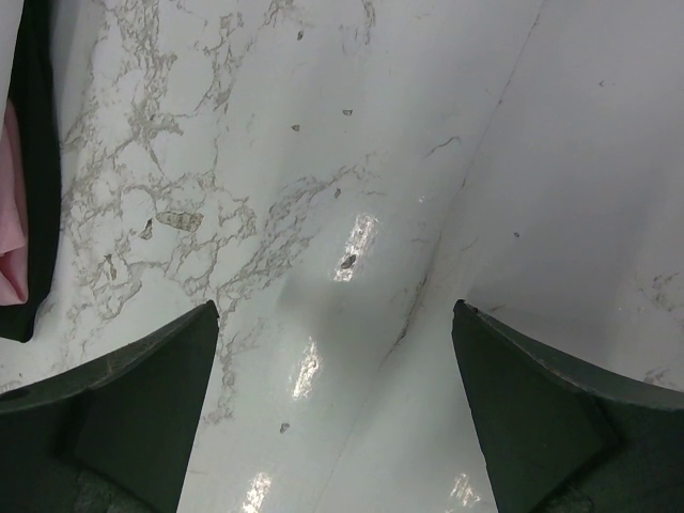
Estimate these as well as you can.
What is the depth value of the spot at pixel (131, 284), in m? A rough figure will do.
Roughly 0.21 metres.
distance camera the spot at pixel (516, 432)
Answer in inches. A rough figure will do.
It's roughly 4 inches from the lens.
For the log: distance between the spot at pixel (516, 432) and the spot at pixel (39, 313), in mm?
Around 252 millimetres.
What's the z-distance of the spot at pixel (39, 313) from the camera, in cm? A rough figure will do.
About 23 centimetres from the camera.
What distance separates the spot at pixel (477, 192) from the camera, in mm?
149 millimetres, roughly.
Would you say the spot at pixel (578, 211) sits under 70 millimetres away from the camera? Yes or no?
No
